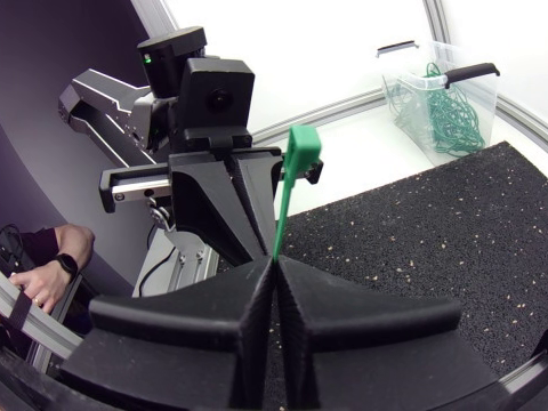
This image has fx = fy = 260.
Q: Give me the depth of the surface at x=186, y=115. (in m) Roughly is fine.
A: Maybe 0.16 m.
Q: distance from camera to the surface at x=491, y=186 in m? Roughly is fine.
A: Close to 0.30 m.
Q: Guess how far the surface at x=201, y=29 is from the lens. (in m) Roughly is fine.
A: 0.16 m from the camera.
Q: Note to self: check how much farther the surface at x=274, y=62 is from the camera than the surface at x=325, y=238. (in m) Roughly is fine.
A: Around 0.24 m, I think.
